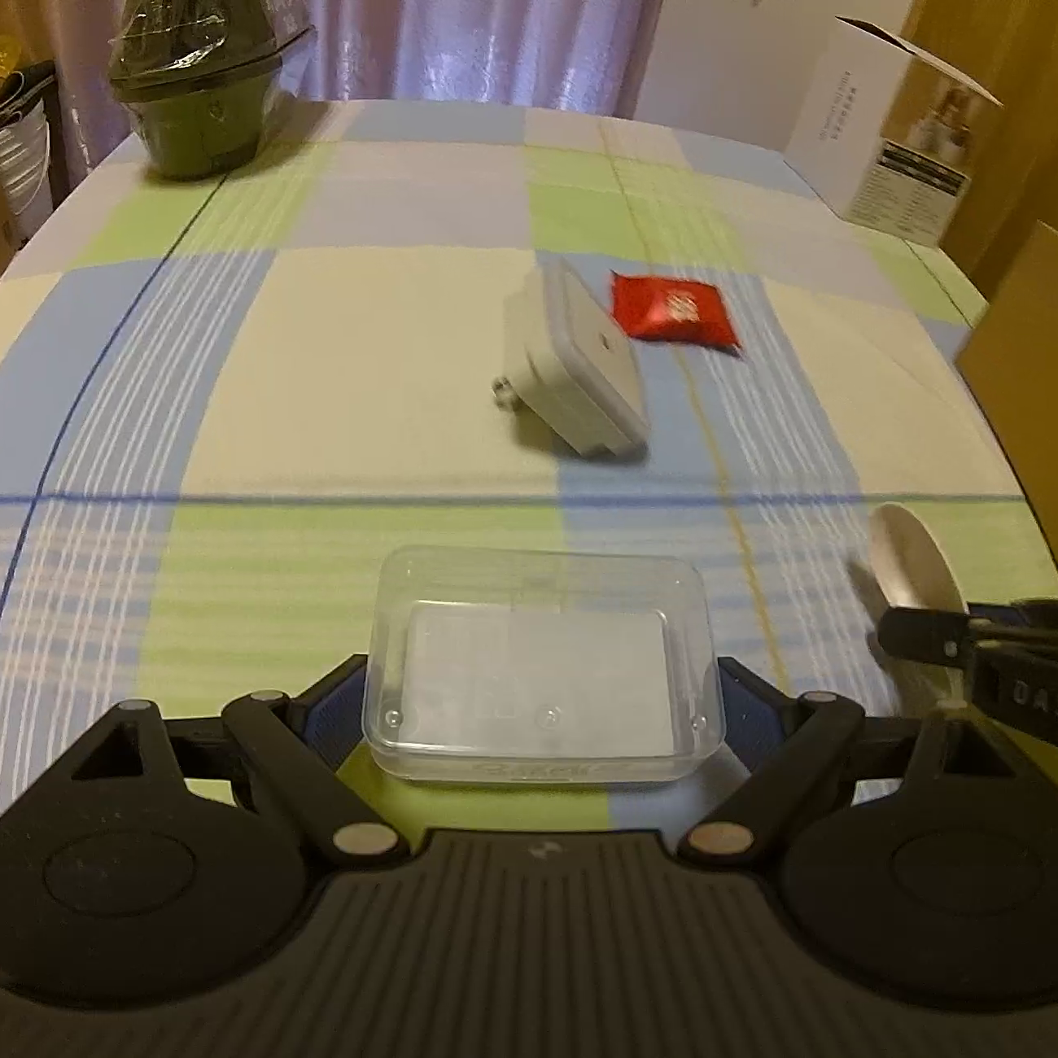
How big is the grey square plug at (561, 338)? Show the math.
Physical span ≈ 7.5 cm
Endpoints: (550, 262), (578, 454)
Apparent span = √((578 − 550)² + (454 − 262)²) = 194 px
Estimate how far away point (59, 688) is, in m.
0.150
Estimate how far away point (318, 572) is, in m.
0.195
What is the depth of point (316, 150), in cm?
37.6
